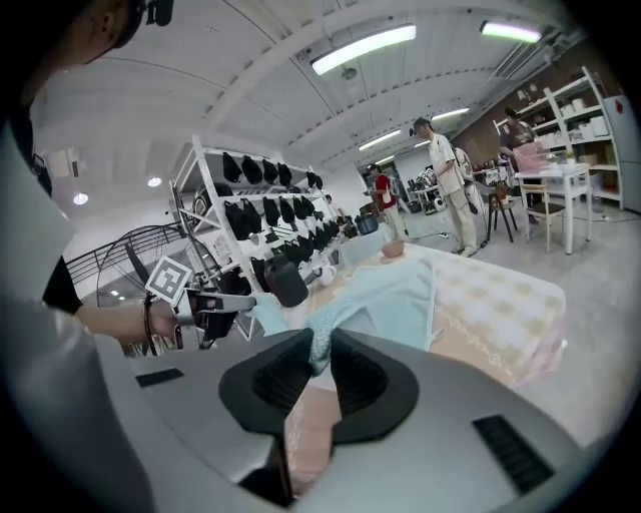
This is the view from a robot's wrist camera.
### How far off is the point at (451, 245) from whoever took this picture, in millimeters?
1895

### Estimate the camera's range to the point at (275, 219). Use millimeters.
1234

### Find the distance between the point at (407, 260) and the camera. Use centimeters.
54.2

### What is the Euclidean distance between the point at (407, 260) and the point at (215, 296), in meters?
0.605

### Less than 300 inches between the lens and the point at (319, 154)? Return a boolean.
True

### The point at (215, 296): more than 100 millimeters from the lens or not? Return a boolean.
True

